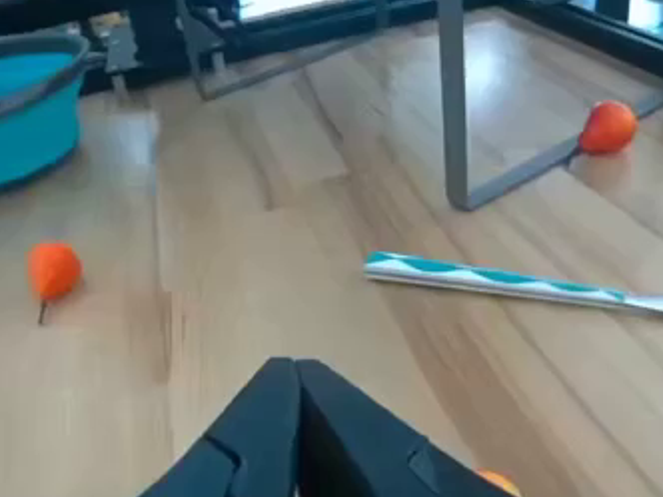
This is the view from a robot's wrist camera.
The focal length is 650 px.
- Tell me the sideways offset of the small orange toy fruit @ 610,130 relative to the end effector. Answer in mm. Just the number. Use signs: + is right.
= 214
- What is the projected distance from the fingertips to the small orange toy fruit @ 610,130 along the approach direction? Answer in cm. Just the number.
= 30.3
